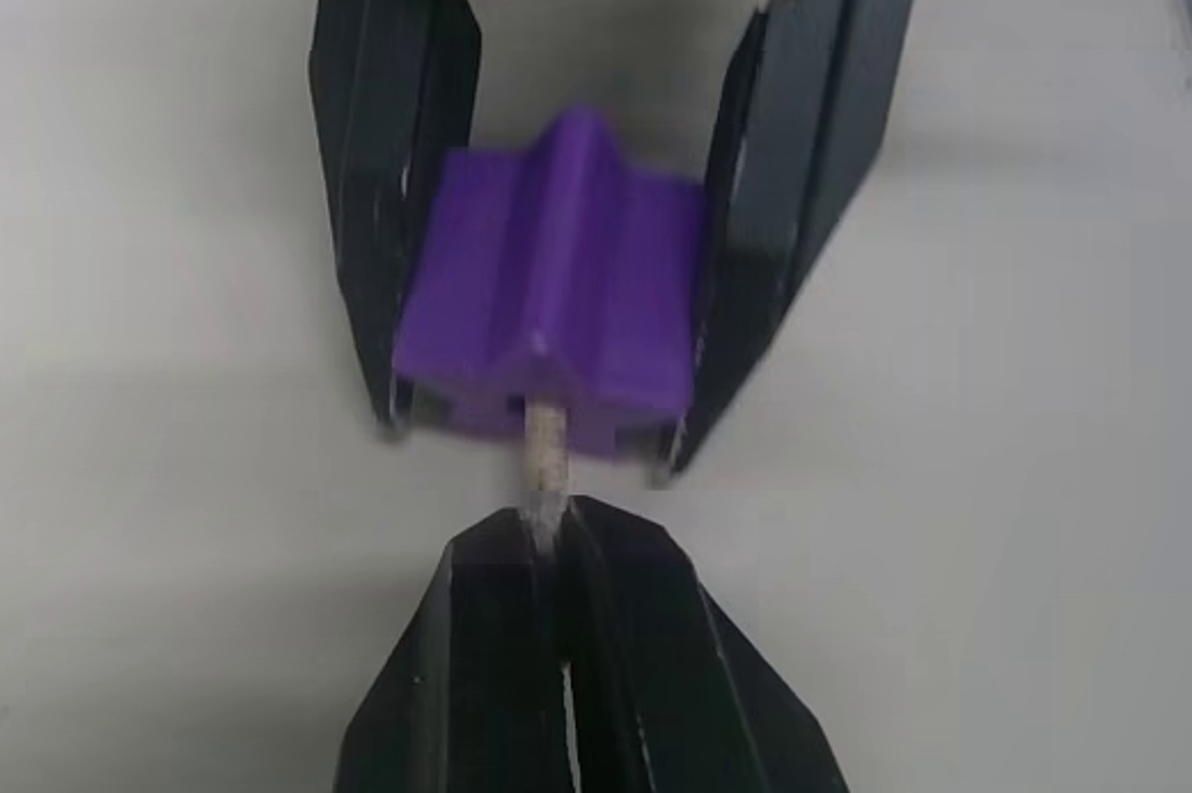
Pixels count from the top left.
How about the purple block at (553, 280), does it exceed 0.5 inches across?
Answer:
yes
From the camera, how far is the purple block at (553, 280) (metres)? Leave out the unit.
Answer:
0.09
